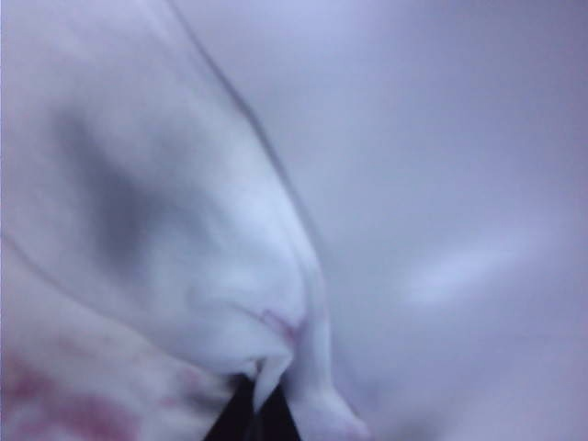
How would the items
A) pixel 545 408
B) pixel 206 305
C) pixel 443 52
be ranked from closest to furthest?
pixel 443 52
pixel 206 305
pixel 545 408

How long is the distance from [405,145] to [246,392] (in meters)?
0.061

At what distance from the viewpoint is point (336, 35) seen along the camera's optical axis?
2.95 inches

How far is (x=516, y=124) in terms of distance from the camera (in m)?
0.087

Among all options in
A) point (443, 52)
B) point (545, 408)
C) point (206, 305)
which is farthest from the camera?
point (545, 408)

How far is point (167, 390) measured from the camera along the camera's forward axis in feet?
0.340

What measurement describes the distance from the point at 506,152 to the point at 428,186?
0.058ft

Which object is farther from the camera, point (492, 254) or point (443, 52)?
point (492, 254)

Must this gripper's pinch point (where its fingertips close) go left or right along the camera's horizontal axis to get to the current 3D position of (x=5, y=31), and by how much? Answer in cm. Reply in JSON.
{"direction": "left", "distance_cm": 4.7}

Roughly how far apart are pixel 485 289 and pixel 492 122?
0.042 m

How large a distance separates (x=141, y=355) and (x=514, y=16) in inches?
4.31

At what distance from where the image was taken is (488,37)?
3.10 inches

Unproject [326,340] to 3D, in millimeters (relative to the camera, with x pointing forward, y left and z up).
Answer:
(102, -7, -29)

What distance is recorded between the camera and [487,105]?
84mm

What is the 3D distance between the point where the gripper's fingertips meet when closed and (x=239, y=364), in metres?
0.006

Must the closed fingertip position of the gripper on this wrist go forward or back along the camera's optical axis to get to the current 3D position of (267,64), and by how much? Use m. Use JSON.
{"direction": "back", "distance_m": 0.020}

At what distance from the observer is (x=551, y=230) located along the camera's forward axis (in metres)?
0.099

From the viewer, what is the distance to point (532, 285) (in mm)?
105

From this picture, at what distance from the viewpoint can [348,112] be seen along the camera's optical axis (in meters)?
0.081

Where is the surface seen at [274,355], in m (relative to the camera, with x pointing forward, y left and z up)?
(0.098, 0.006, -0.032)

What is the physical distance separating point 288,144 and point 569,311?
87mm

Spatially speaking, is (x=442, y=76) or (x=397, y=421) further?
(x=397, y=421)

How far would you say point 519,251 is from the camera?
10.0 centimetres

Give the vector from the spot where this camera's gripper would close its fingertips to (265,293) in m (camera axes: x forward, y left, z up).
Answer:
(0.003, -0.001, 0.020)

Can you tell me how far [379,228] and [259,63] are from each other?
0.042 meters

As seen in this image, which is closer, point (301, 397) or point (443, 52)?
point (443, 52)

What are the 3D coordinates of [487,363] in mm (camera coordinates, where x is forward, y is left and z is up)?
(113, -51, -39)
